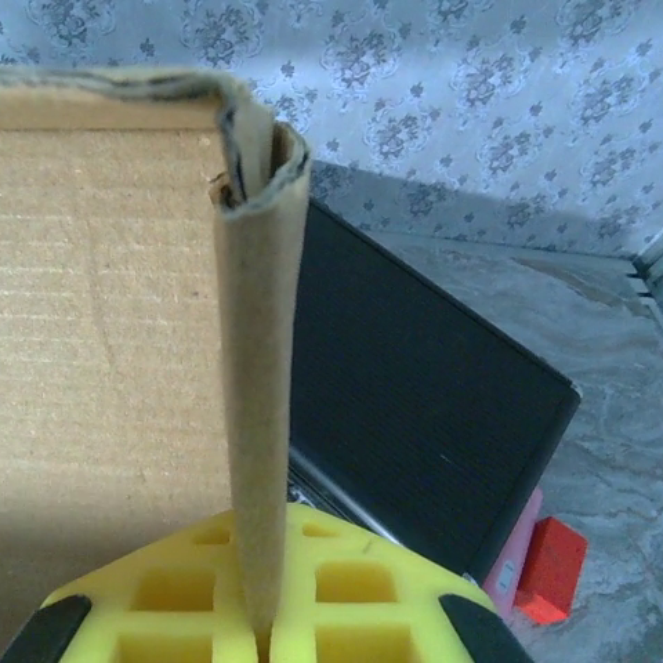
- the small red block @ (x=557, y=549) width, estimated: 0.035 meters
